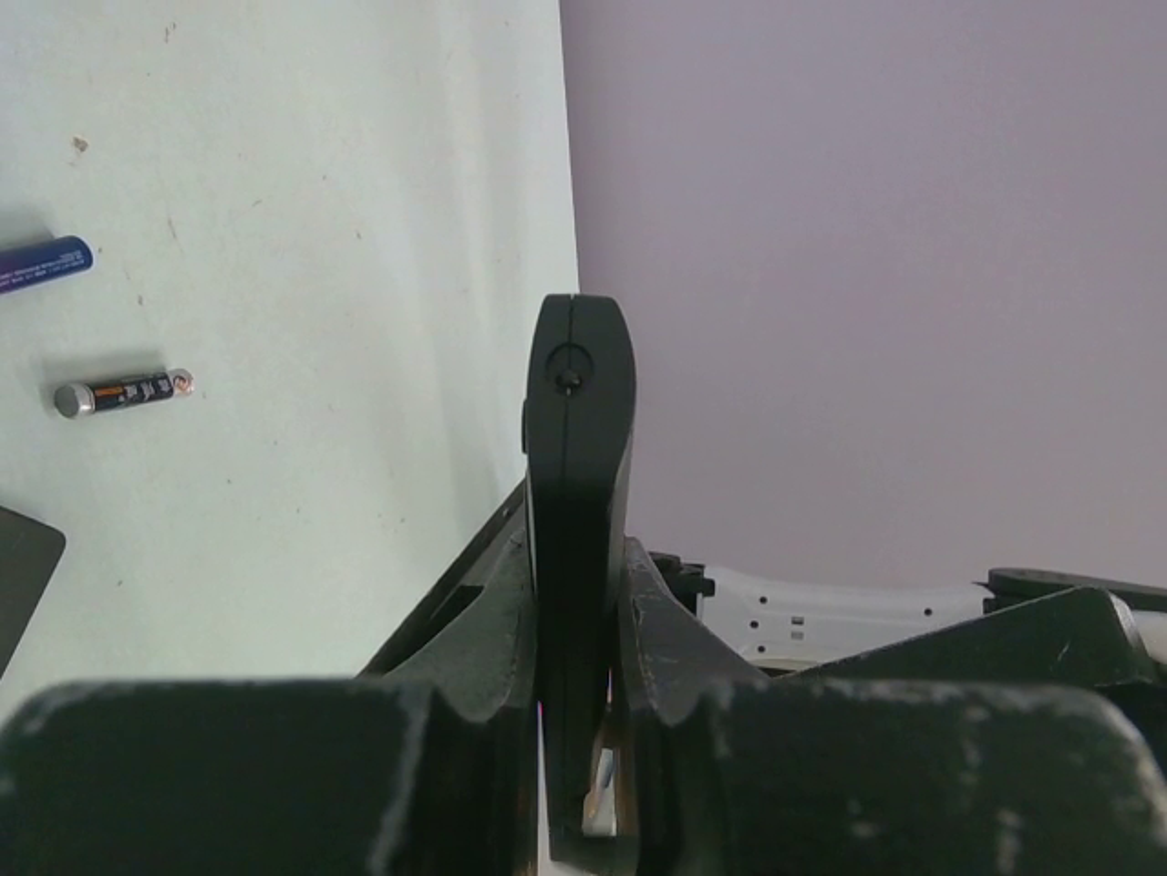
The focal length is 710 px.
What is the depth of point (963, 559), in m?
0.78
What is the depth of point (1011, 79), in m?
0.61
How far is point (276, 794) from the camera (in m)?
0.03
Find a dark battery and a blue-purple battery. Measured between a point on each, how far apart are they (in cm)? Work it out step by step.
Dark battery: pixel (79, 400), depth ≈ 20.2 cm
Blue-purple battery: pixel (62, 256), depth ≈ 19.4 cm
Gap in the image plane ≈ 3.9 cm
Depth gap = 20.2 - 19.4 = 0.8 cm
Total distance = √(gap in the image plane² + depth gap²) = √(3.9² + 0.8²) = 4.0 cm
